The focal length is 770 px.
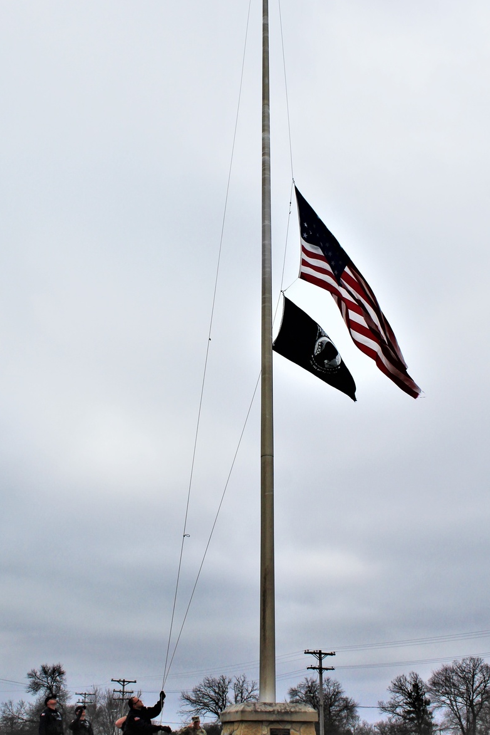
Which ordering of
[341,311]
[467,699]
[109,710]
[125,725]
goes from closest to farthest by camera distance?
[125,725] < [341,311] < [467,699] < [109,710]

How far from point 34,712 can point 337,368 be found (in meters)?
68.9

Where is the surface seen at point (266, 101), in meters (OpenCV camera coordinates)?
(0.40, -4.93, 13.96)

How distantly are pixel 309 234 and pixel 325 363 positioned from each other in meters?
2.28

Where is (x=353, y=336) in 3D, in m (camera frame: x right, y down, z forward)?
(1.74, -0.52, 12.40)

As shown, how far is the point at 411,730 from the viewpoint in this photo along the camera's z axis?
62.3 m

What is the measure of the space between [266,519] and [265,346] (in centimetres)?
275

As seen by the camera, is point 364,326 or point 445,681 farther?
point 445,681

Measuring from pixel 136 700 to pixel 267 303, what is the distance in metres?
6.19

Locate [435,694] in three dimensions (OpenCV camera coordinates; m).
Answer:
(15.75, 26.96, 64.84)

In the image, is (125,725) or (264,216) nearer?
(125,725)

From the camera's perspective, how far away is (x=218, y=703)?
77.7 m

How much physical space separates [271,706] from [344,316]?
583 centimetres

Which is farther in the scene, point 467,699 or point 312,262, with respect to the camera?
point 467,699

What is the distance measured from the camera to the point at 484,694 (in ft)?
209

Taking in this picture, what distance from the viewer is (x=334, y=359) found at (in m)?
12.1

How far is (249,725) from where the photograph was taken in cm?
1038

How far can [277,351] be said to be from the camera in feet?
39.5

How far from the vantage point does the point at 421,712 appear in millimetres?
63982

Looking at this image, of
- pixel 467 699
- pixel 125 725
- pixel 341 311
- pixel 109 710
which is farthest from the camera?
pixel 109 710

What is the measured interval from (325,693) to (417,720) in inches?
383

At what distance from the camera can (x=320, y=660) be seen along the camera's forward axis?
54.9 m

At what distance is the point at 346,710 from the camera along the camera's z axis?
7043cm
